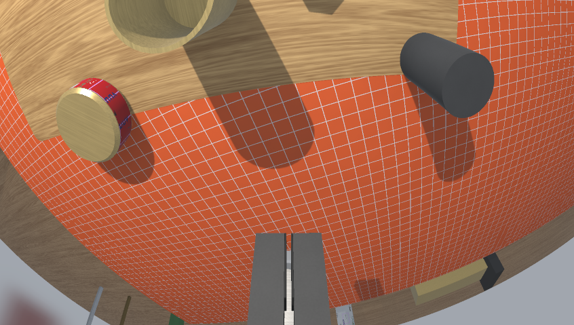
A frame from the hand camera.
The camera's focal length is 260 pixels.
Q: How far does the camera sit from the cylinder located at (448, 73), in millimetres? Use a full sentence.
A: The distance from the camera to the cylinder located at (448, 73) is 147 mm.
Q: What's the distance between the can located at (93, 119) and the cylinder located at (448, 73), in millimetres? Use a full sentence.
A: In the real scene, the can located at (93, 119) and the cylinder located at (448, 73) are separated by 294 mm, point to point.
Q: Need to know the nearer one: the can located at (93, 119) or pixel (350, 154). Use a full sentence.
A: Of the can located at (93, 119) and pixel (350, 154), the shallower in depth is the can located at (93, 119).
